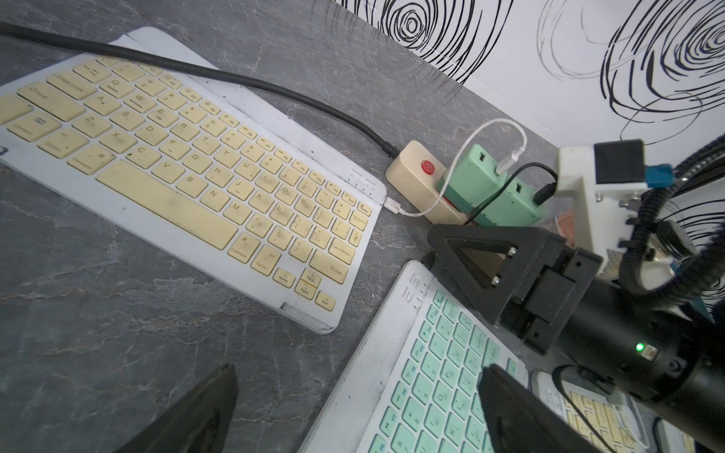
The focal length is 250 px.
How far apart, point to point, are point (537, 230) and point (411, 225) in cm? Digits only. 11.5
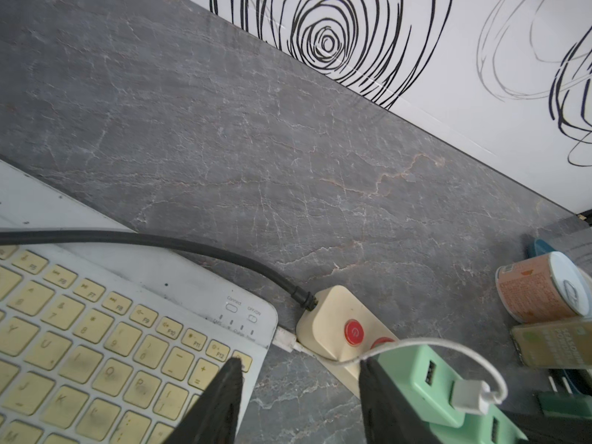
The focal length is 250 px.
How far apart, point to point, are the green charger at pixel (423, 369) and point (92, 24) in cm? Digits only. 36.7
